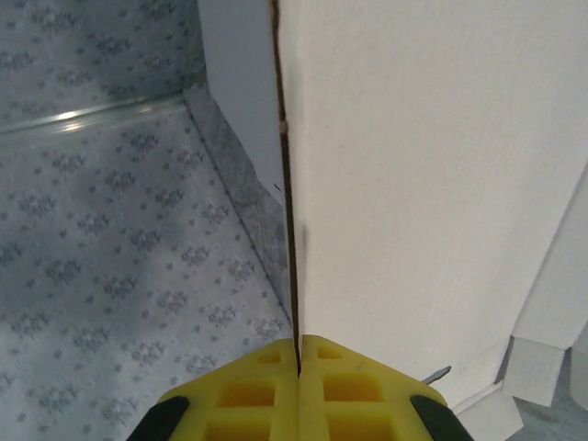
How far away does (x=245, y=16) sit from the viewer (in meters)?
0.311

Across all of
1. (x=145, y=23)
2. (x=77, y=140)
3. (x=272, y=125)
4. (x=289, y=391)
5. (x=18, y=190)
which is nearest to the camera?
(x=289, y=391)

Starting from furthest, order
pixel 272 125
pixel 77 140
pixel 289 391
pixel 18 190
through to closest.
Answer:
1. pixel 77 140
2. pixel 18 190
3. pixel 272 125
4. pixel 289 391

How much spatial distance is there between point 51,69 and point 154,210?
10.09 inches

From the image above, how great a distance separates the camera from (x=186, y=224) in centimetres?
64.6

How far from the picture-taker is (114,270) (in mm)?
586

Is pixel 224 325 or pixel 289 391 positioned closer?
pixel 289 391

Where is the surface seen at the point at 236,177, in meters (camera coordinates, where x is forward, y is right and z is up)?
(0.579, -0.095, 0.070)

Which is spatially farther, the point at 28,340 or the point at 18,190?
the point at 18,190

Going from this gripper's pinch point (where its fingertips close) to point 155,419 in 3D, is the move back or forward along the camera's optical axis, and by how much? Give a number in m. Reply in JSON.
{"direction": "back", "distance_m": 0.035}

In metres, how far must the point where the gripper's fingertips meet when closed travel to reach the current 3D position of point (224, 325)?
0.559

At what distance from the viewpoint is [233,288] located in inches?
25.29

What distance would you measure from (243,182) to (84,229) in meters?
0.277

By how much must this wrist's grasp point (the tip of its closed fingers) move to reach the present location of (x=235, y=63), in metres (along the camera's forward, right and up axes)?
(0.285, -0.064, 0.202)

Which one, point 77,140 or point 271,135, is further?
point 77,140

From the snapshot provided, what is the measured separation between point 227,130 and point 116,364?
39.8 cm

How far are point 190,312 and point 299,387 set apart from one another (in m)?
0.582

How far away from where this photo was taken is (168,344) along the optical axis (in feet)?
1.908

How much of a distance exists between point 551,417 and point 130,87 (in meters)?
0.702

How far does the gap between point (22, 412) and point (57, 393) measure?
4.4 centimetres

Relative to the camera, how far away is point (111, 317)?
566 millimetres

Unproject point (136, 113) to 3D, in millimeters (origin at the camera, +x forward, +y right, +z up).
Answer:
(663, -295, 200)

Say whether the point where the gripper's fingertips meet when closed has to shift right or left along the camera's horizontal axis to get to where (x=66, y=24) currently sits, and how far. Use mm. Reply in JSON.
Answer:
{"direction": "left", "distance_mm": 297}

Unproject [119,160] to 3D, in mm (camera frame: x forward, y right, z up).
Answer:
(638, -314, 108)

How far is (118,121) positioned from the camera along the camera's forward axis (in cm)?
65.2

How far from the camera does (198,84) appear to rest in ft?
1.846

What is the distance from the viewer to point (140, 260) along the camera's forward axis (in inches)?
23.75
